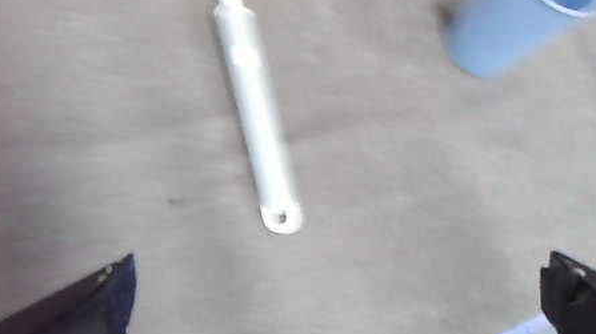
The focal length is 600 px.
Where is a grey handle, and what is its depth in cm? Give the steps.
Location: (244, 57)
Endpoints: (233, 6), (286, 233)
Size in pixels = √((286 − 233)² + (233 − 6)²) = 233 px
Actual size ≈ 16.3 cm
Distance = focal length × actual size / size in pixels = 600 × 16.3 / 233 = 42.0 cm
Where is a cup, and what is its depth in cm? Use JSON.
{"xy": [506, 17], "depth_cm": 45.2}
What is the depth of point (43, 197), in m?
0.330
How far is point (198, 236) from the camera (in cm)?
35.6
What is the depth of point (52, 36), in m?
0.371
